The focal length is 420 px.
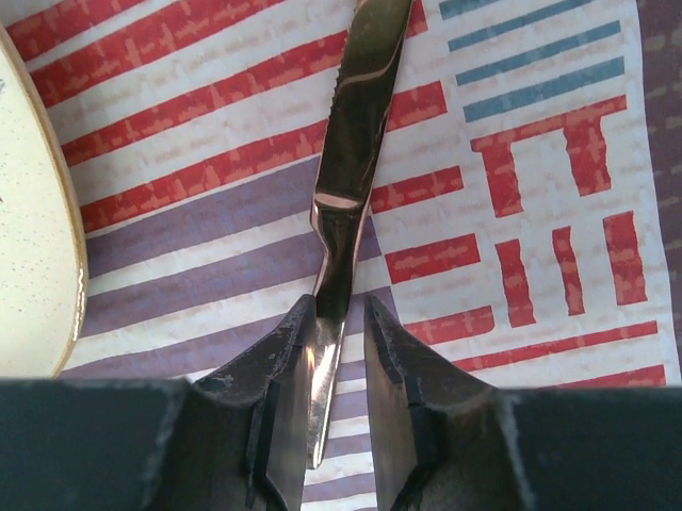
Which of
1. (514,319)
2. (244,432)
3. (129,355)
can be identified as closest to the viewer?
(244,432)

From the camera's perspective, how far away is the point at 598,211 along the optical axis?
13.4 cm

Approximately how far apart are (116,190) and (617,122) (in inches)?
6.90

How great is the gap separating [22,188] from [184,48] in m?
0.080

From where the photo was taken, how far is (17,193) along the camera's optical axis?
15.5 centimetres

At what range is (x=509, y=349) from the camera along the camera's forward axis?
0.150m

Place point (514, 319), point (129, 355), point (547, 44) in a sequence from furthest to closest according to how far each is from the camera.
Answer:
1. point (129, 355)
2. point (514, 319)
3. point (547, 44)

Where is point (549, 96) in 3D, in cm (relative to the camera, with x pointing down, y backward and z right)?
(-4.9, -12.8, 6.3)

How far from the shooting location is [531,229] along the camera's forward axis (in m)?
0.139

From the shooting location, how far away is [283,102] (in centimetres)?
14.1

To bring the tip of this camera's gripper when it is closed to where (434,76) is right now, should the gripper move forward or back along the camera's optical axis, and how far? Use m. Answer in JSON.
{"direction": "back", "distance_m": 0.018}

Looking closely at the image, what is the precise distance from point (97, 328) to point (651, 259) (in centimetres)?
21.3

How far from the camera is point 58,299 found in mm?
155

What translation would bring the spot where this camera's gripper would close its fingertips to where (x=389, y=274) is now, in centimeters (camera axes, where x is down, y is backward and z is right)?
(-1.0, -0.1, 1.8)

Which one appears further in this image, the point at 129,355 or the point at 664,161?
the point at 129,355

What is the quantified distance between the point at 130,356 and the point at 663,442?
18.9cm

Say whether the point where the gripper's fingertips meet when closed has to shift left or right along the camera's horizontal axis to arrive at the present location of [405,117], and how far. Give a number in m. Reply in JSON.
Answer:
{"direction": "right", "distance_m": 0.022}

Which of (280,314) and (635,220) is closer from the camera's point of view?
(635,220)

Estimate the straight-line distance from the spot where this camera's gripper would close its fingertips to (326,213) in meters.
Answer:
0.032

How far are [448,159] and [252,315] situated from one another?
9.3cm

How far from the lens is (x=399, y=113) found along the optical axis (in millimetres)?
136

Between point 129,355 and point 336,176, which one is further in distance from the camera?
point 129,355

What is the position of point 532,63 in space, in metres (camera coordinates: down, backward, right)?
(-0.059, -0.126, 0.058)

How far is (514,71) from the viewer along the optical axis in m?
0.128

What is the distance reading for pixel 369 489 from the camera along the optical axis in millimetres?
176

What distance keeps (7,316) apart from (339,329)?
5.41 inches

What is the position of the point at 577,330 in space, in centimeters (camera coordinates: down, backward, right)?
(2.6, -14.5, 8.2)
